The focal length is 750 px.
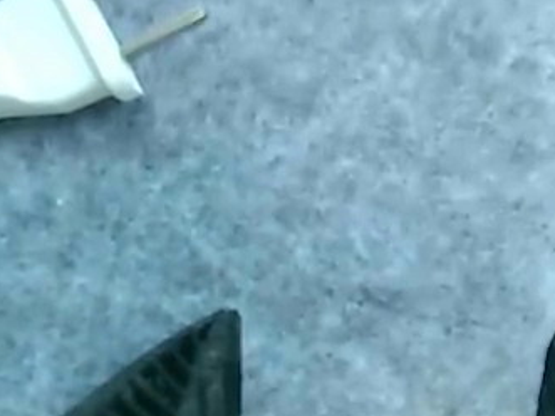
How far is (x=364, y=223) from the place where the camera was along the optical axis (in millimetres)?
126

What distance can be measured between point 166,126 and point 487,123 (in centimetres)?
5.4

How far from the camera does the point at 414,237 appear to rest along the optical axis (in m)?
0.127

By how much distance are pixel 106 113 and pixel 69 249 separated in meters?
0.023

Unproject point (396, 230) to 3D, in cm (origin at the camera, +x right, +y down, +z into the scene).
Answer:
(2.0, 0.4, 12.6)

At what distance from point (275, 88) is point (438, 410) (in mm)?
60

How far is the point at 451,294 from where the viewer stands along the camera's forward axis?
0.417 ft

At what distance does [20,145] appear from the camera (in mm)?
123

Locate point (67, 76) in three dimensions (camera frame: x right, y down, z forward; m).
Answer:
(-0.031, -0.020, 0.114)

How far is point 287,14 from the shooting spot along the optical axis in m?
0.125

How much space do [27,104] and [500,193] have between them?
78mm

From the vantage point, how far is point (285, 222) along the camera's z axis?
0.125 metres

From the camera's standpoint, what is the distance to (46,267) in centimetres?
12.3

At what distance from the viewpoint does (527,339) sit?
12.8 centimetres

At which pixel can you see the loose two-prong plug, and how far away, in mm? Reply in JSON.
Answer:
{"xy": [36, 42], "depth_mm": 113}
